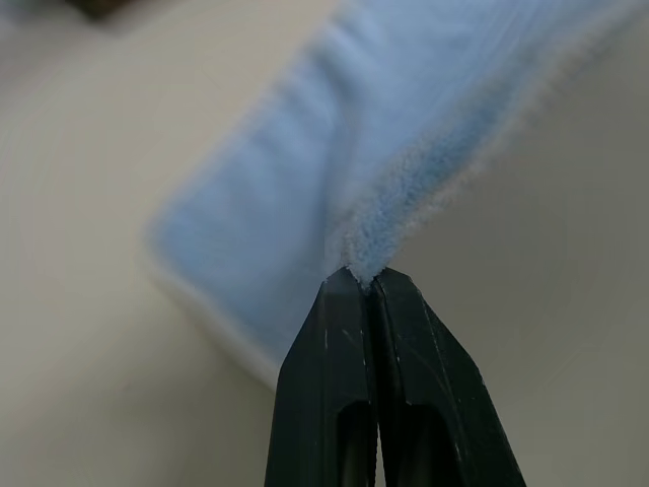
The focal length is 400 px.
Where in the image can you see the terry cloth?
[385, 161]

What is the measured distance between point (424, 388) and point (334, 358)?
0.57 inches

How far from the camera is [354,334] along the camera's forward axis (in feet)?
0.221

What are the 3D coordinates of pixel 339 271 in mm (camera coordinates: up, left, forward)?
(-6, -3, 86)

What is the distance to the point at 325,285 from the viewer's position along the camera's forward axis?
0.080 m

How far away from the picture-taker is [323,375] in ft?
0.199

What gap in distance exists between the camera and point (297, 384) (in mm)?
61

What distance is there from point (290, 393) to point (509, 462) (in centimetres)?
3.2

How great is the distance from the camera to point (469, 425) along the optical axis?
5.7cm

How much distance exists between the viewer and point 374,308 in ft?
0.255

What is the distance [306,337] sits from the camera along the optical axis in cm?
6.9

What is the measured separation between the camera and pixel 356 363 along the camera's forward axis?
0.205 feet

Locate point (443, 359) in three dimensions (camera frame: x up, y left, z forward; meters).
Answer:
(-0.019, -0.019, 0.065)
